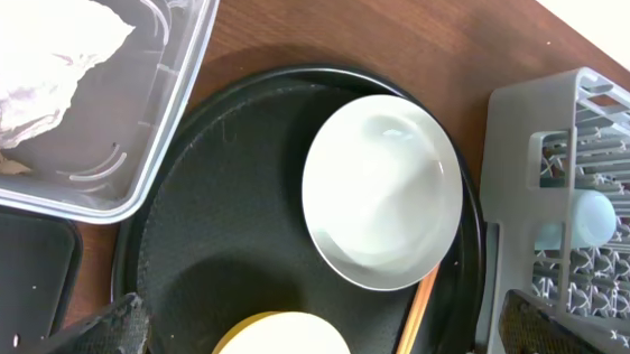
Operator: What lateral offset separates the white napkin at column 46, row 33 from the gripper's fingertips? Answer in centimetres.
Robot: 17.4 cm to the left
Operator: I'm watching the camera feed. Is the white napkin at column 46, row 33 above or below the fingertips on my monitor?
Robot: above
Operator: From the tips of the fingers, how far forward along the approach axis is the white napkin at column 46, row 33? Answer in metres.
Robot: 0.170 m
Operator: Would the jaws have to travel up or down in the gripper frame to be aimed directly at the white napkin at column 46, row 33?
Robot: up
